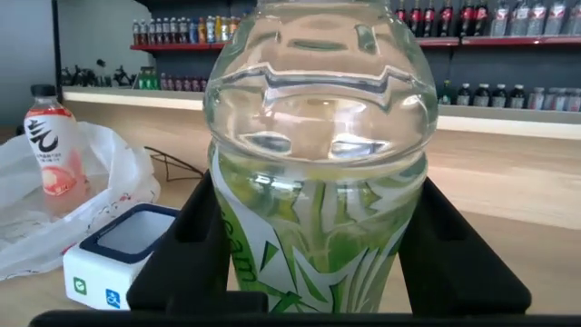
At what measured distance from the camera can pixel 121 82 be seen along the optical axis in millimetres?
3025

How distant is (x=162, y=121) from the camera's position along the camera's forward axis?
2.391ft

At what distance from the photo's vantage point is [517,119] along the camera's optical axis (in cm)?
35.9

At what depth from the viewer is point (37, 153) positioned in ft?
1.496

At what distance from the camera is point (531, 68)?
4.825 ft

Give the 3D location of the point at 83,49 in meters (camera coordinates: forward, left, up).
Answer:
(2.981, 2.091, 1.144)

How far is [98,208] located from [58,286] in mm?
103

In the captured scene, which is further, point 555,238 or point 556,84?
point 556,84

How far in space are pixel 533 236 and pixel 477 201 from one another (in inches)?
3.28

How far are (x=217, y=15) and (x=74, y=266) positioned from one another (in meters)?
1.946

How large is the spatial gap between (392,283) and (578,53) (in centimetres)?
174.1

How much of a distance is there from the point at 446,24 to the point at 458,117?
4.698ft

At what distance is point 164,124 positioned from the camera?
2.391 feet

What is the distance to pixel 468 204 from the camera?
18.99 inches

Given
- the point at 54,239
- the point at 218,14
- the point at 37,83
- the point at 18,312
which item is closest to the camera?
the point at 18,312

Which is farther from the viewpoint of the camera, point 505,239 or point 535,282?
point 505,239

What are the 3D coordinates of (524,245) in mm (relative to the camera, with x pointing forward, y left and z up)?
(403, -323, -115)

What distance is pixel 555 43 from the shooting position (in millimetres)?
1353

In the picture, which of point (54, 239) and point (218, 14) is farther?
point (218, 14)

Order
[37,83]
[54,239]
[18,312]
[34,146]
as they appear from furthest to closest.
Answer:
1. [37,83]
2. [34,146]
3. [54,239]
4. [18,312]

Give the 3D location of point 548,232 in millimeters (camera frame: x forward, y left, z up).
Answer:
(433, -383, -104)

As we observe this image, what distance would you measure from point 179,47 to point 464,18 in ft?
5.407

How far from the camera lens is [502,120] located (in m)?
0.355
